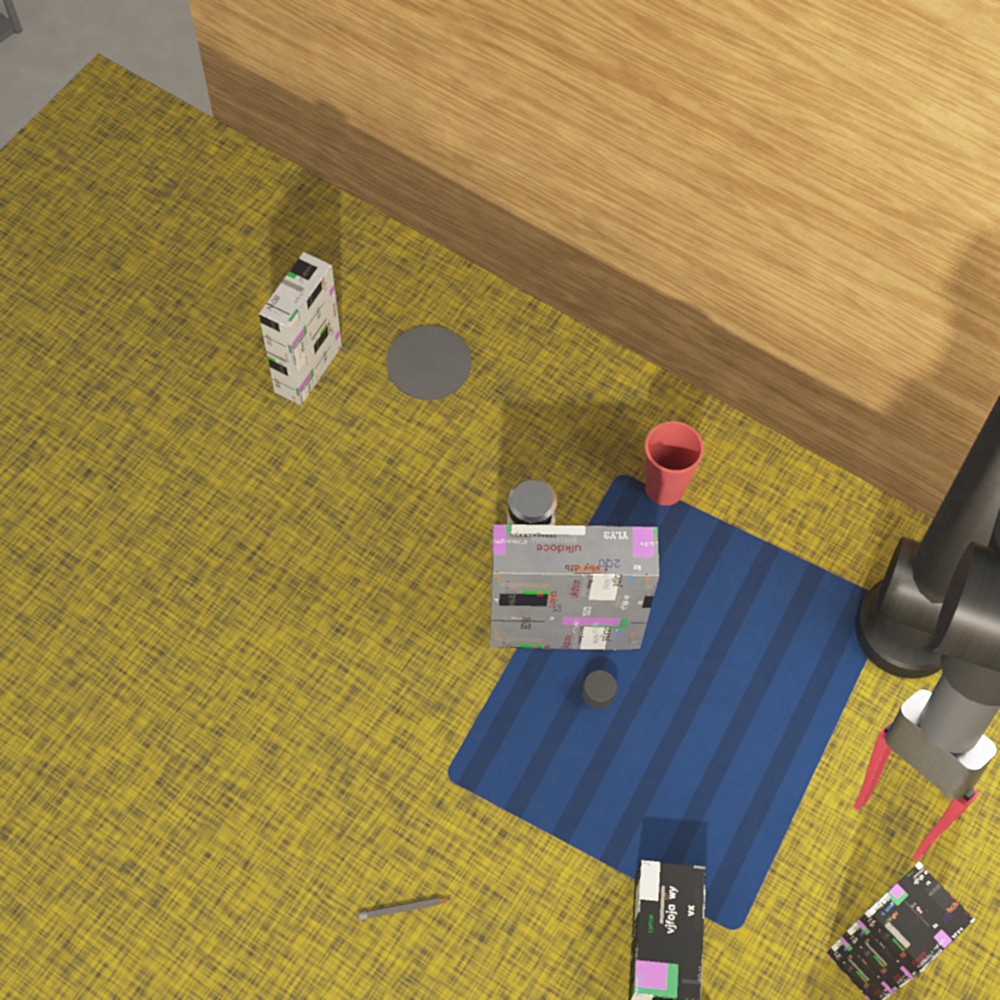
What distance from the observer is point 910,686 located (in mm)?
1832

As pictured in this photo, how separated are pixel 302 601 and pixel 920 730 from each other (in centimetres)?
76.8

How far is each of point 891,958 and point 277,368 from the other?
944 mm

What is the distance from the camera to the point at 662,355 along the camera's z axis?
7.799 ft

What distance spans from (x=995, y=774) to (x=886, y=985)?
0.988 ft

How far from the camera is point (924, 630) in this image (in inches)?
68.88

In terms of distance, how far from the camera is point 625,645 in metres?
1.832

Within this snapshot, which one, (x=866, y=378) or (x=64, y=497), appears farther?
(x=866, y=378)

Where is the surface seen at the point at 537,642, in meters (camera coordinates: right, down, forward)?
(0.042, 0.159, 1.827)

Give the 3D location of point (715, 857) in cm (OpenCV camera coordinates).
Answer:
(22.9, 38.1, 174.0)

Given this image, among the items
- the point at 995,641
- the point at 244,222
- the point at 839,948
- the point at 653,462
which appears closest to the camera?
the point at 995,641

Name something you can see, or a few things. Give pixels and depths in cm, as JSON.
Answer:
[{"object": "cylinder", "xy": [599, 689], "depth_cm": 179.6}, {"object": "coaster", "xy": [428, 363], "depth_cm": 200.4}]

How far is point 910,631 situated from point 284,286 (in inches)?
31.24

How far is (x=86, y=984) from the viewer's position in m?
1.669

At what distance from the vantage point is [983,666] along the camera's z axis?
1255 millimetres

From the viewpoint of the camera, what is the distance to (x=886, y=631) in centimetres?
182.3

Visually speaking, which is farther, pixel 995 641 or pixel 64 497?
pixel 64 497

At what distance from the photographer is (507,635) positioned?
180.9 cm
